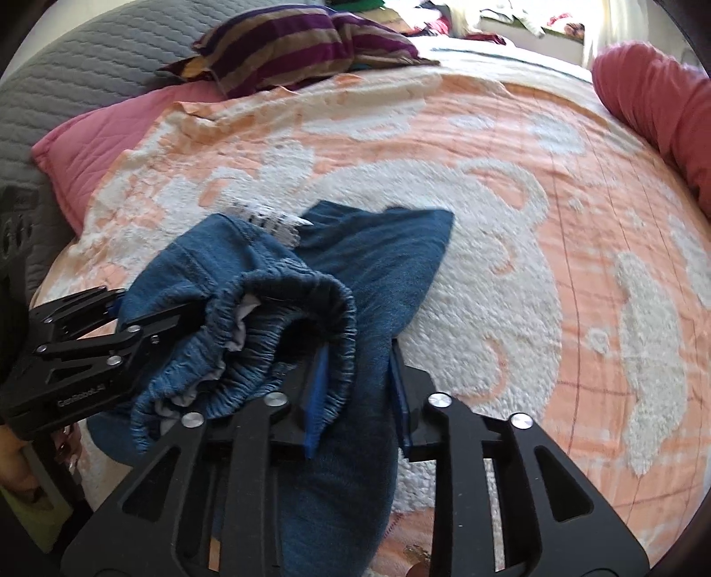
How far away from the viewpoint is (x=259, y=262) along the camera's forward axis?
6.04 inches

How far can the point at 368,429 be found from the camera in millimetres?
101

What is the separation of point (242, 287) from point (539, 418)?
164 millimetres

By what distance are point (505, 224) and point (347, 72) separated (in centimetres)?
61.3

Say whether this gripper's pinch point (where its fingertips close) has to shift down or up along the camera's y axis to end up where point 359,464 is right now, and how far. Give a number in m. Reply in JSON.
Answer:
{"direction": "down", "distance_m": 0.039}

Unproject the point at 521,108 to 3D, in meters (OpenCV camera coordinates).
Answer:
(0.278, -0.292, 0.324)

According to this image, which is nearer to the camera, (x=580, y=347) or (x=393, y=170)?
(x=580, y=347)

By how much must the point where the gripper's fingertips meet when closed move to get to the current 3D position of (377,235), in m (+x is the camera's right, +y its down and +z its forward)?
(0.013, -0.065, 0.032)

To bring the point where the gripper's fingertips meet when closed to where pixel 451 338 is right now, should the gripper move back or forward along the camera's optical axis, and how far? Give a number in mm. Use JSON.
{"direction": "forward", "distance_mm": 20}

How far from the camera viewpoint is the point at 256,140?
14.71 inches

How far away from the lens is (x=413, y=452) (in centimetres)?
6.4

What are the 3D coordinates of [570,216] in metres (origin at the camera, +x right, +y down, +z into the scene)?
(0.200, -0.062, 0.190)

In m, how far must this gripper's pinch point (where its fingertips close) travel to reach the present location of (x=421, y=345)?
0.042

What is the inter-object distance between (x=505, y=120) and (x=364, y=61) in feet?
1.419

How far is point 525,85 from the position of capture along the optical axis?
0.359 metres

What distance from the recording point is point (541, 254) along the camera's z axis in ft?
0.570

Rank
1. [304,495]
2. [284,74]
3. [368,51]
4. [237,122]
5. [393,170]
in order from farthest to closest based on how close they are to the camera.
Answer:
[368,51] > [284,74] > [237,122] > [393,170] > [304,495]

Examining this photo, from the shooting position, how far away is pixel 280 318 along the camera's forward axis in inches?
4.47

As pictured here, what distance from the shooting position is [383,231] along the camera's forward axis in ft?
0.531

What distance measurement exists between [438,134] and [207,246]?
287mm

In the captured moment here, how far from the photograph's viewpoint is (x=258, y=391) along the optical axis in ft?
0.360

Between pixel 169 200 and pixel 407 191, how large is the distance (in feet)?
1.095

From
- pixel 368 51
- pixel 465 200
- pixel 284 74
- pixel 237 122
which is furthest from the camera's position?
pixel 368 51

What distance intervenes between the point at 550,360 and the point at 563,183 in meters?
0.205

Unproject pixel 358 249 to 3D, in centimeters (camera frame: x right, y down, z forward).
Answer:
(0.2, -2.0, 16.0)

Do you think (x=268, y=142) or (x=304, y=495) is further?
(x=268, y=142)
